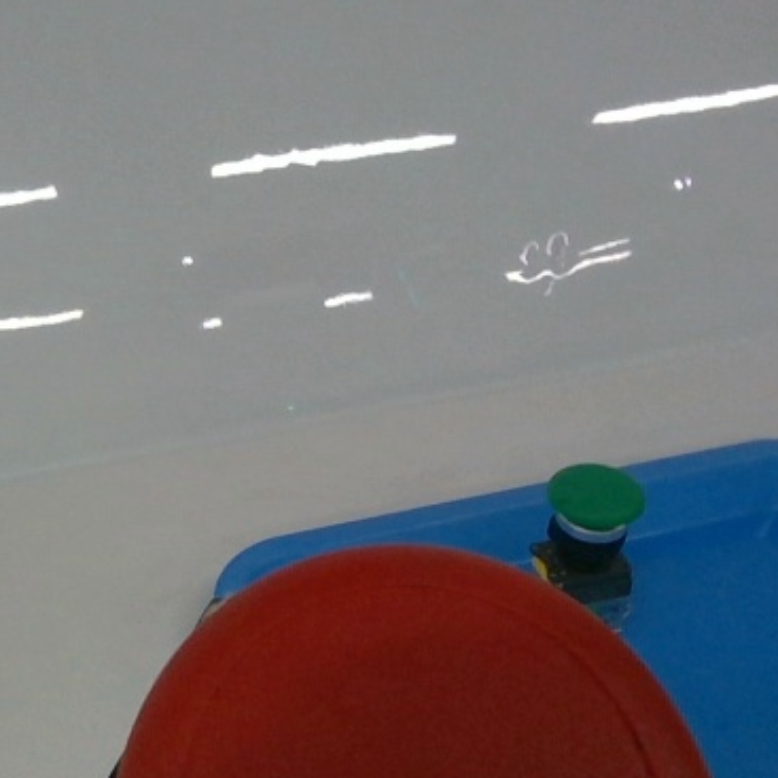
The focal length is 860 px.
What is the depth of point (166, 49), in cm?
49.8
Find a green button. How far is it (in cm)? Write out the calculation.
Position in the image: (594, 494)
Opposite edges: (547, 498), (643, 498)
Apparent size = 643 − 547 = 96 px
Physical size ≈ 3.8 cm
Distance from the camera = focal length × physical size ÷ apparent size = 860 × 3.8 ÷ 96 = 34.0 cm
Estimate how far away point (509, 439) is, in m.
0.52
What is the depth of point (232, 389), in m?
0.55
